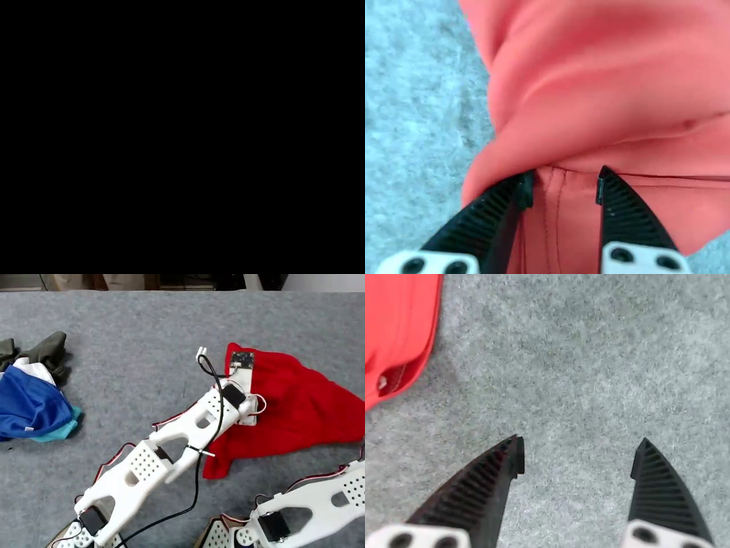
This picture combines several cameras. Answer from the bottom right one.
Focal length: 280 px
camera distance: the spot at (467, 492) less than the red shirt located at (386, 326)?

Yep.

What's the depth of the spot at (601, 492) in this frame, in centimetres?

17.0

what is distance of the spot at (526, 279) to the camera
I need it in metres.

0.129

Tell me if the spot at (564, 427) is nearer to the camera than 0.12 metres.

Nope.

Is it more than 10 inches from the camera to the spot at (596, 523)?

Nope.

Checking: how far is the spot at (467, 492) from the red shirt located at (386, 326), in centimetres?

9.0

